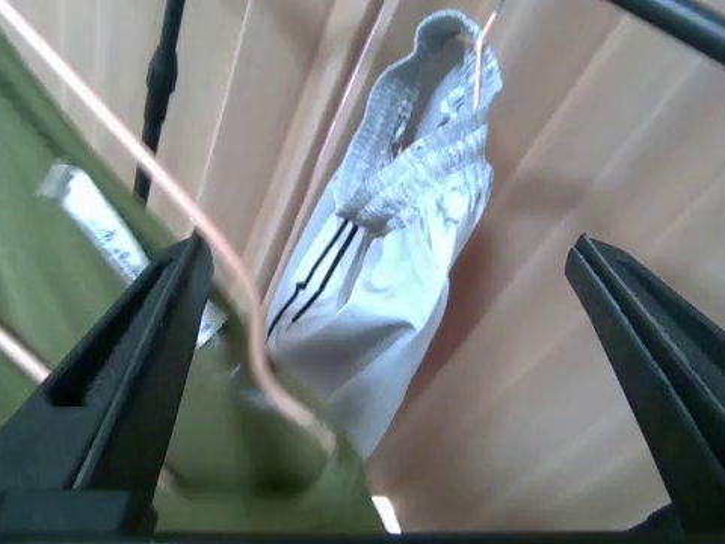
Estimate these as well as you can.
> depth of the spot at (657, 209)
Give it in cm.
It's roughly 52.0 centimeters from the lens.
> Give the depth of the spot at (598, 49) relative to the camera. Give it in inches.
Roughly 18.8 inches from the viewpoint.
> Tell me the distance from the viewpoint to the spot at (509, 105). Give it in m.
It's 0.547 meters away.
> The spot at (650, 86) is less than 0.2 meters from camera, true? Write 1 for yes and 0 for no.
0
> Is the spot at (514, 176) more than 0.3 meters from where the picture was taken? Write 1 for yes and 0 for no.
1
